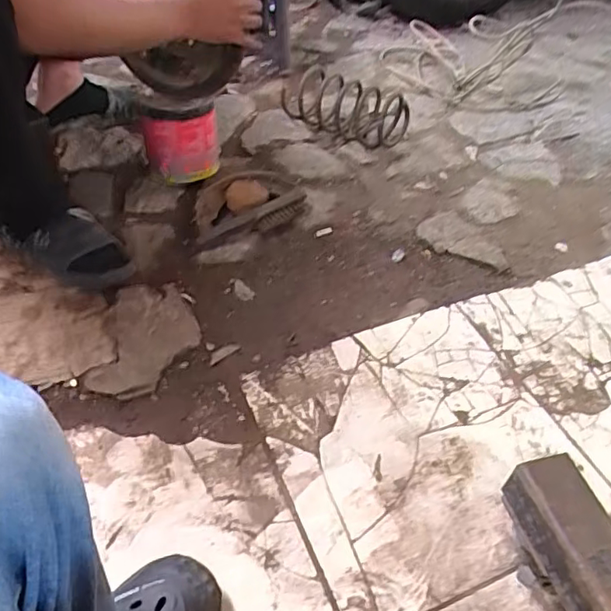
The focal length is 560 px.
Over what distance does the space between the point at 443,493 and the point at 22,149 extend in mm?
861

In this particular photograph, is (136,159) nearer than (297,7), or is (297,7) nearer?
(136,159)

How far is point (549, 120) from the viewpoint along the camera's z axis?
4.478ft

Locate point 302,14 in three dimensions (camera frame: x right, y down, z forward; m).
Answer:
(-0.008, -0.873, 1.678)

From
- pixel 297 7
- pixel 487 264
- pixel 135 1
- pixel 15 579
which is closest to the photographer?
pixel 15 579

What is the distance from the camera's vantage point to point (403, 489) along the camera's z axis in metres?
0.728

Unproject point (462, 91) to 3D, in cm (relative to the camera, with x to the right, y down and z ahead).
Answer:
(40.5, -55.3, 144.5)

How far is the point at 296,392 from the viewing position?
833mm

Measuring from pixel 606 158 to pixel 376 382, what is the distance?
0.844 m

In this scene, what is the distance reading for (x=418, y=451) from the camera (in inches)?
30.18

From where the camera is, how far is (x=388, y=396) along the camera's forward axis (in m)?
0.825

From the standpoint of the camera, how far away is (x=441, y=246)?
1027mm

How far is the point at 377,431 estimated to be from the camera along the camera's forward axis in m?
0.784

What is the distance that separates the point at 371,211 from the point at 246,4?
45.0 centimetres

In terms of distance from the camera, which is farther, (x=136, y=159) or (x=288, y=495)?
(x=136, y=159)

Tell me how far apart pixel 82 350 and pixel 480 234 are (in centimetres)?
72.0

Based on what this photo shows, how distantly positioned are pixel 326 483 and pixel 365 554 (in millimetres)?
101

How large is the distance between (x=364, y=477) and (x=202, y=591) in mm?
252

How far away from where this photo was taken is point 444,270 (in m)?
1.005

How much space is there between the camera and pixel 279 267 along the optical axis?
101.5 centimetres

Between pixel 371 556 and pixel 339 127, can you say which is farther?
pixel 339 127

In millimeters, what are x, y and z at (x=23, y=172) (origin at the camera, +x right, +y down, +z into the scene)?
(-512, -241, 1016)

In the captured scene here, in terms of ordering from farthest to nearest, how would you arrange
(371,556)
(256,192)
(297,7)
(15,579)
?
1. (297,7)
2. (256,192)
3. (371,556)
4. (15,579)
